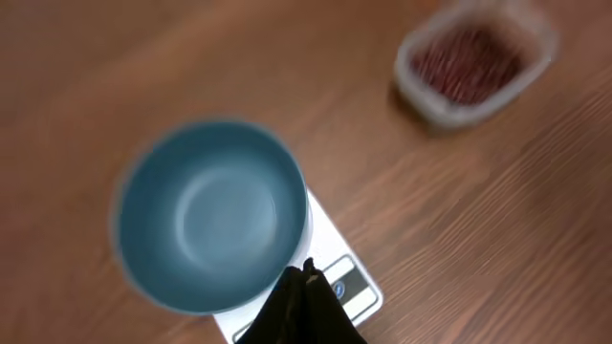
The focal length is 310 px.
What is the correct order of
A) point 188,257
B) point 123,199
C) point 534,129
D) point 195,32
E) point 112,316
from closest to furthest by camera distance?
point 123,199
point 188,257
point 112,316
point 534,129
point 195,32

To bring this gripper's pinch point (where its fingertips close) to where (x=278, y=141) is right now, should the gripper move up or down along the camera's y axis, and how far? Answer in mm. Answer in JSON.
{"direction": "up", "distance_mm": 61}

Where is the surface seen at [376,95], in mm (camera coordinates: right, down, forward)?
(90, -102, 408)

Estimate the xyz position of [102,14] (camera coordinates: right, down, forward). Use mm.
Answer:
(-321, -248, 483)

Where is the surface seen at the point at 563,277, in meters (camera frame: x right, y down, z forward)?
(0.271, 0.111, 0.325)

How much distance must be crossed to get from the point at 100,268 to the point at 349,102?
36.1 centimetres

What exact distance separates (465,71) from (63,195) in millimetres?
512

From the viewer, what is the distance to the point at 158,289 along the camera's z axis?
25.5cm

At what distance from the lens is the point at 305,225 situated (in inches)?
10.33

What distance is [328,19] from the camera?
1.481ft

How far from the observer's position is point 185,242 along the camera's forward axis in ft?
1.044

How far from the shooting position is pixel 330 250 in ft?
1.071

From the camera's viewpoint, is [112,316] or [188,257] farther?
[112,316]

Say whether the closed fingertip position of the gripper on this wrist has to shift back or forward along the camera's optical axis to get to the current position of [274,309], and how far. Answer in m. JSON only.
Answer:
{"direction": "back", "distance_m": 0.028}

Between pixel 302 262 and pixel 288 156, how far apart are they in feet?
0.380

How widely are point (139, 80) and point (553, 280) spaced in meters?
0.566

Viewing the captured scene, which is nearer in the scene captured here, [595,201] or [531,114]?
[595,201]

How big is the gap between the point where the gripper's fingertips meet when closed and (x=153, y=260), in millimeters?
234

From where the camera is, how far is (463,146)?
378mm

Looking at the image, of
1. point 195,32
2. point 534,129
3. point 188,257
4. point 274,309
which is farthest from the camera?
point 195,32

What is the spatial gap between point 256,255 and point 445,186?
22.9 cm

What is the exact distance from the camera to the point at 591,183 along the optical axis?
13.94 inches

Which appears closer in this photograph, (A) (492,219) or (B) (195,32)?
(A) (492,219)

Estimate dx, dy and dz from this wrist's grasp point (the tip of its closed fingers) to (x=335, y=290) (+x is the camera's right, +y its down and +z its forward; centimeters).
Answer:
(2.9, 8.7, 22.1)

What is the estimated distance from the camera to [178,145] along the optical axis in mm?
297

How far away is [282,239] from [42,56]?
1.522 ft

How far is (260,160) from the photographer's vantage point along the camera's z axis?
0.321 metres
